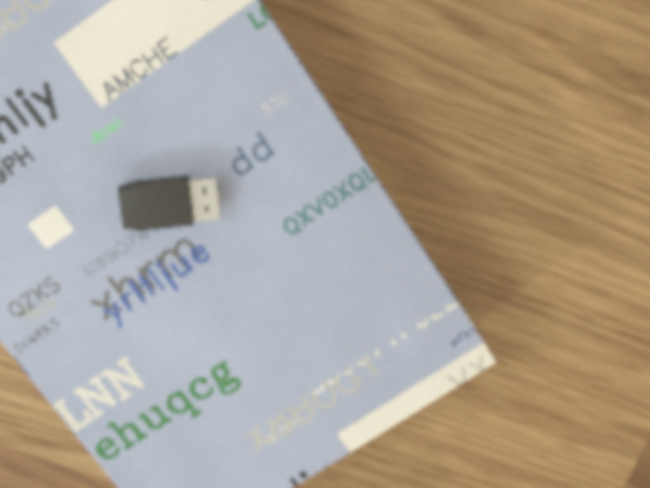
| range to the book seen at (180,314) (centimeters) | 41.8 |
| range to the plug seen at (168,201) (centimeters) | 39.9 |
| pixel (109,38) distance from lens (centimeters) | 39.1 |
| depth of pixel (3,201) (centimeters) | 40.2 |
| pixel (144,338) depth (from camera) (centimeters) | 41.9 |
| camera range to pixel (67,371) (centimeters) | 42.0 |
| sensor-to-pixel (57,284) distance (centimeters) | 41.2 |
